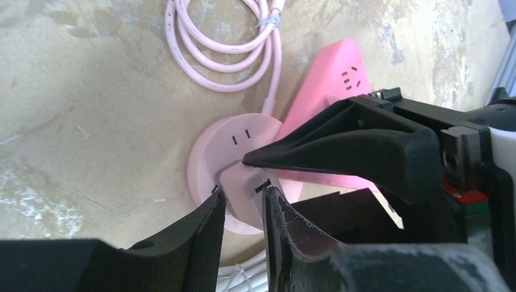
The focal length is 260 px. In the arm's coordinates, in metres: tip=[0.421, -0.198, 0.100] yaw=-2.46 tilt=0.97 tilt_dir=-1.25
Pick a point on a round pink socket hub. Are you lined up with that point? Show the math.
Round pink socket hub: pixel (244, 132)
Going straight down, the gripper lands at: (216, 182)
Error right in the image ≈ 0.022 m
Error up in the image ≈ 0.039 m
Image right, in the arm's axes = (cos(yaw), sin(yaw)) = (cos(-2.46), sin(-2.46)) = (-0.777, -0.630)
Image up, in the arm's axes = (-sin(yaw), cos(yaw)) = (0.630, -0.777)
Move = error right × image right + error up × image up = 0.022 × (-0.777, -0.630) + 0.039 × (0.630, -0.777) = (0.007, -0.044) m
Target = tip + move = (0.421, -0.198) + (0.007, -0.044) = (0.428, -0.242) m
Distance to move = √(0.007² + (-0.044)²) = 0.045 m
Lined up (within 0.02 m)? 0.045 ≥ 0.02, so no
